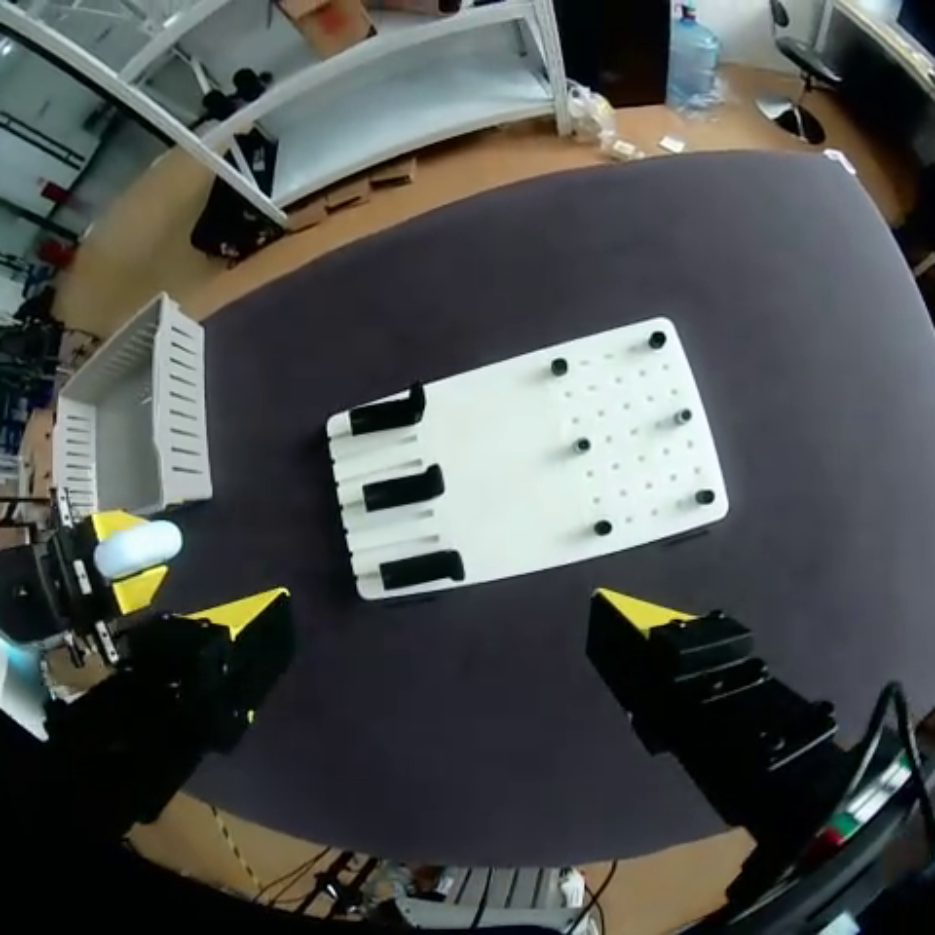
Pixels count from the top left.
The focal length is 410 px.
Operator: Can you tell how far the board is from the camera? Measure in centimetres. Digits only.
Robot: 27.9
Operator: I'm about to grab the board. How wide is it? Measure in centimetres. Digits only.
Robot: 15.8
